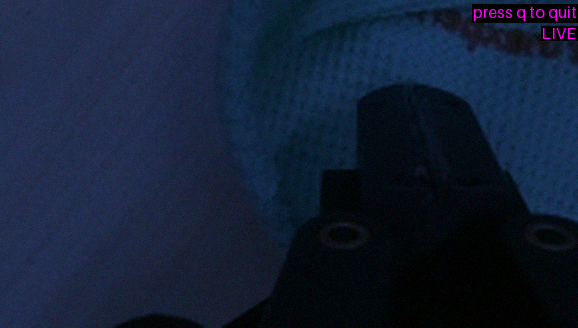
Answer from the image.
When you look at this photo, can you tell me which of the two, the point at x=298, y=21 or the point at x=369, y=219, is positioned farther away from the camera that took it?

That would be the point at x=298, y=21.

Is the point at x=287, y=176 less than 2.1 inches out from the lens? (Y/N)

N

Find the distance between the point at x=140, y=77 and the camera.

I'd estimate 4.6 inches.

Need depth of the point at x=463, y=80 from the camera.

Depth: 3.8 inches.

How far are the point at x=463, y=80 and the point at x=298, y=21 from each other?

They're about 1.1 inches apart.

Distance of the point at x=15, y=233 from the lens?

Estimated at 4.4 inches.

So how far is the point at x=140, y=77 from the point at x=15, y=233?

I'd say 1.3 inches.

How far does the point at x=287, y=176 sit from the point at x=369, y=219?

Just about 0.9 inches.

